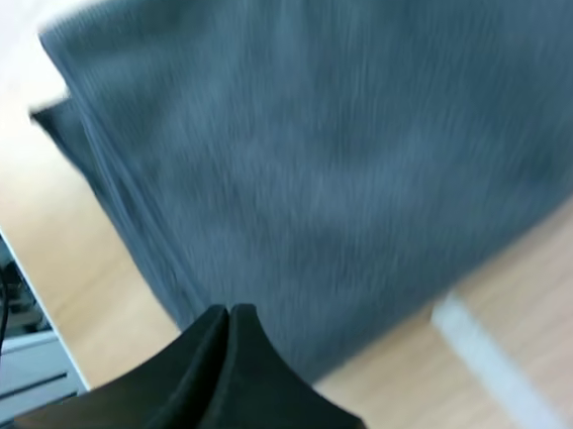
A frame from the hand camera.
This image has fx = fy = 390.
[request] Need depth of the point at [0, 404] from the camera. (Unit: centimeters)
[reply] 60
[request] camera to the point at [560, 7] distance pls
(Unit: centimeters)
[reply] 15
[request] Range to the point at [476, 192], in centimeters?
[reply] 14
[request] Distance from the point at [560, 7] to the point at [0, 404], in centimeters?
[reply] 80
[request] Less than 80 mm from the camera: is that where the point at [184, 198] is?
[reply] nope
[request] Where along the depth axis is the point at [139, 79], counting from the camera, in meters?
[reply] 0.18
